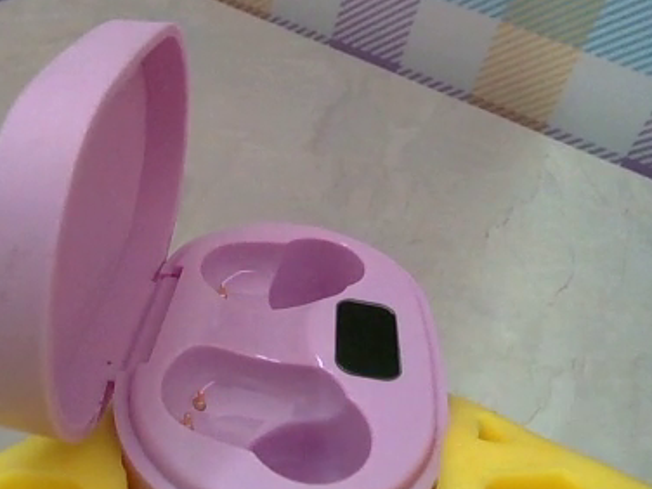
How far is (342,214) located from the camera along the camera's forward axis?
1.683 feet

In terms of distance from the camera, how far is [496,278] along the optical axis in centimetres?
50.0

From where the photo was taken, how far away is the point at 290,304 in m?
0.109

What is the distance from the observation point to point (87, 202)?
0.080m

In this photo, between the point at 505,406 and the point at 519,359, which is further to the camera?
the point at 519,359

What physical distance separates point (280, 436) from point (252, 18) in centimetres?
73.3

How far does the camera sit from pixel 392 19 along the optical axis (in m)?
0.759

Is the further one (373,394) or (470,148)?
(470,148)

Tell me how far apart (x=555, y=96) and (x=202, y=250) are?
0.701 metres

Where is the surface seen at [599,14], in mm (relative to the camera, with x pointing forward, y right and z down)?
(673, 269, -227)

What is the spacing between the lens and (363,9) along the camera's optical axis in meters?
0.767

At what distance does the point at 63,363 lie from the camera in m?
0.074

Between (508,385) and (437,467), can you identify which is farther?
(508,385)

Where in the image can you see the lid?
(71, 231)

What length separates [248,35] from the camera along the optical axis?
0.719m

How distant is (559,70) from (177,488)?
0.727m

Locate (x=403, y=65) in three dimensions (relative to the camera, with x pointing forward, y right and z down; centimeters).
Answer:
(78.2, 8.9, -20.8)
